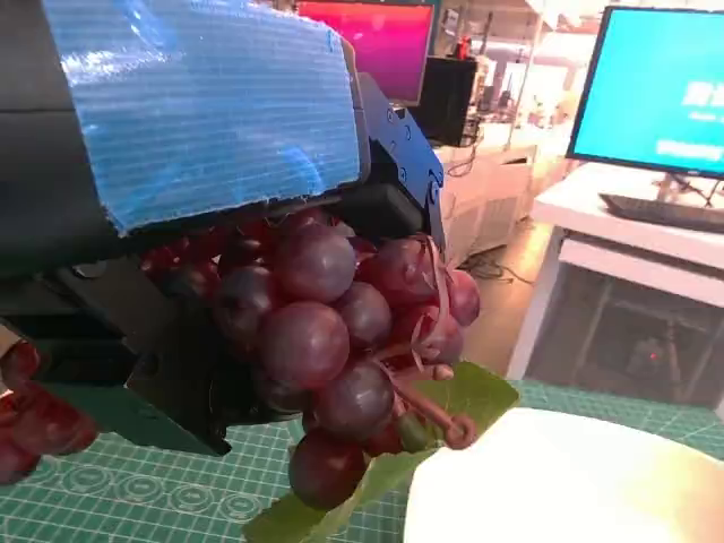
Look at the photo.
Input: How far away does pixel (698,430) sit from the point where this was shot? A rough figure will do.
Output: 40 cm
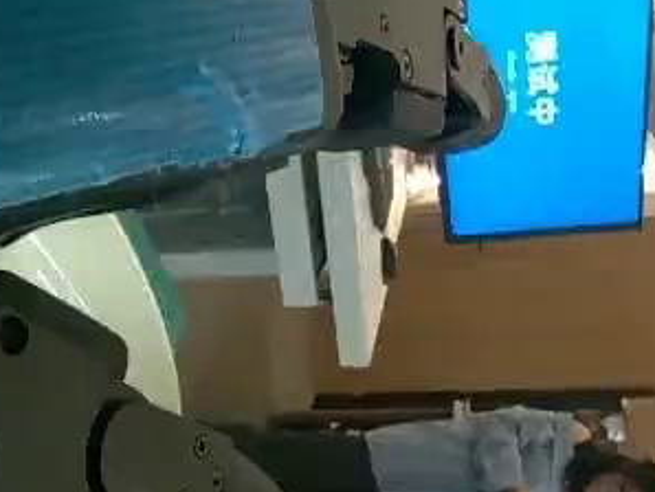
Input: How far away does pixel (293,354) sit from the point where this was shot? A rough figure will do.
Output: 382 cm
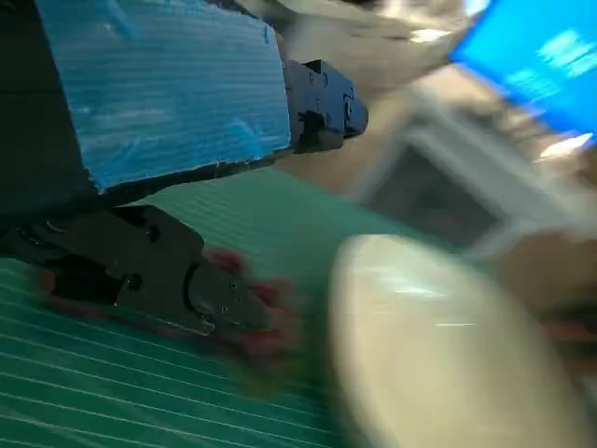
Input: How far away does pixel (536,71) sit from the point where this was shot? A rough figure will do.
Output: 108 cm
